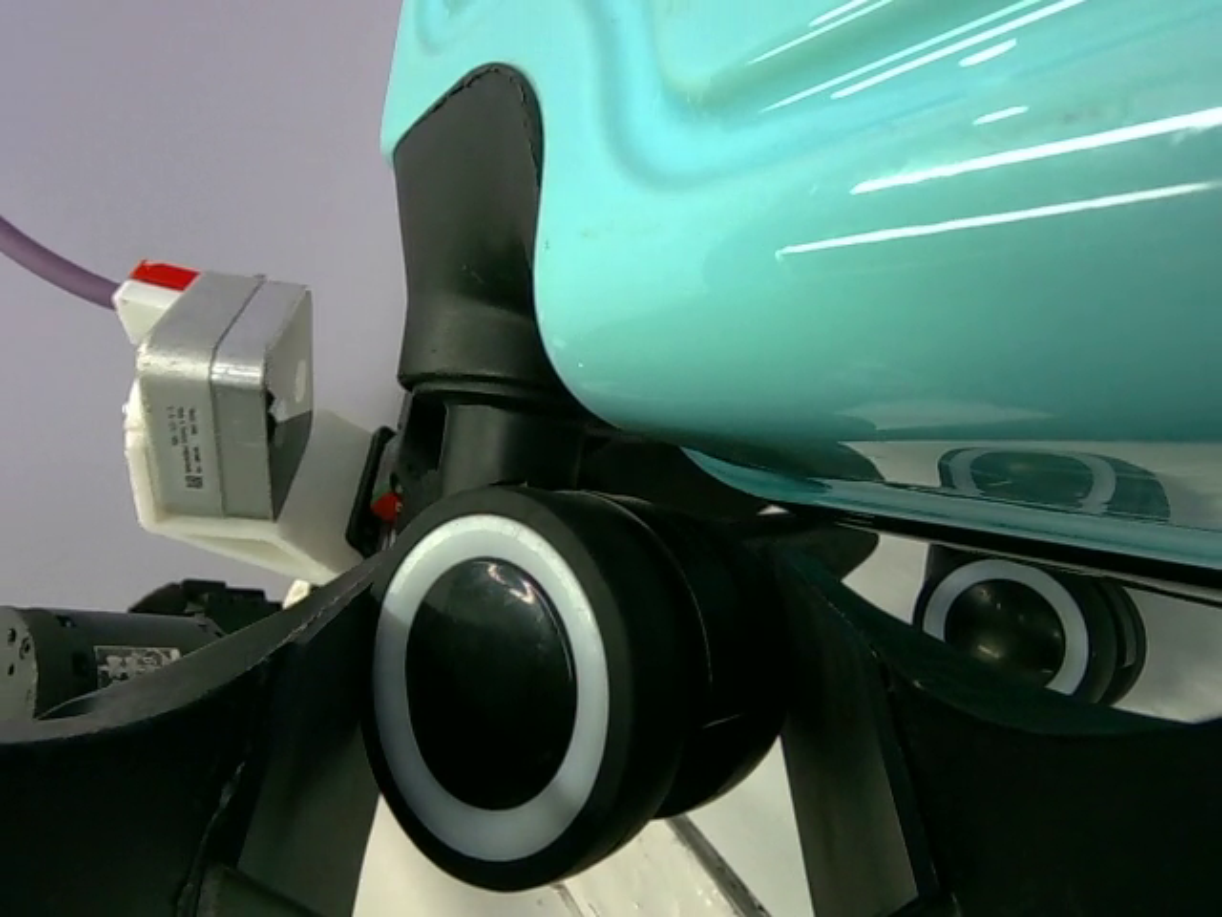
From this photo, how wide is the wheel located at (487, 688)? (Unit: millimeters) 66 millimetres.
From this vantage point, how far off is the wheel located at (487, 688)? (Unit: millimeters) 110 millimetres.
